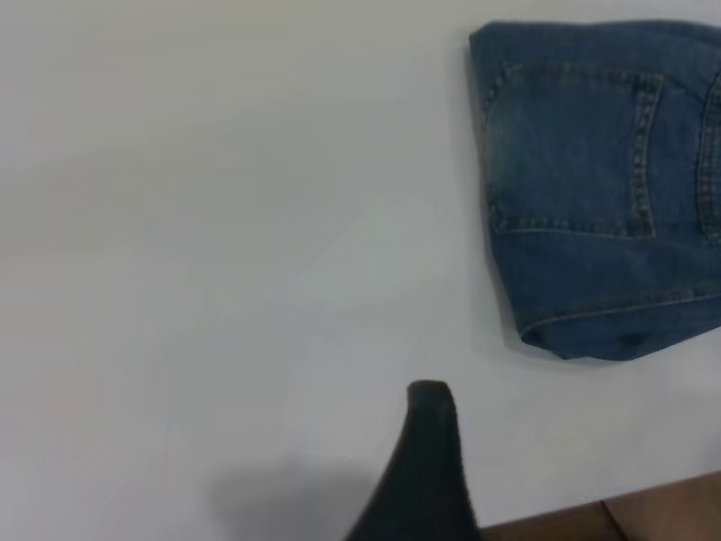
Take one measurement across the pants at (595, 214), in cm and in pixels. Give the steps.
Actual size ≈ 23.4 cm
Edges: (595, 24), (595, 357)
Size in the image = 357 - 24 = 333 px
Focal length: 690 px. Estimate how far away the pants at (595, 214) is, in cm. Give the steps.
Depth = focal length · actual size / size in the image = 690 · 23.4 / 333 = 48.5 cm
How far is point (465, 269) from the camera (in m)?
0.48
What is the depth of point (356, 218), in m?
0.48
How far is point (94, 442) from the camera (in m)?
0.43
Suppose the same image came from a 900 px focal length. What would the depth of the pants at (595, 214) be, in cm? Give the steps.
Depth = focal length · actual size / size in the image = 900 · 23.4 / 333 = 63.2 cm
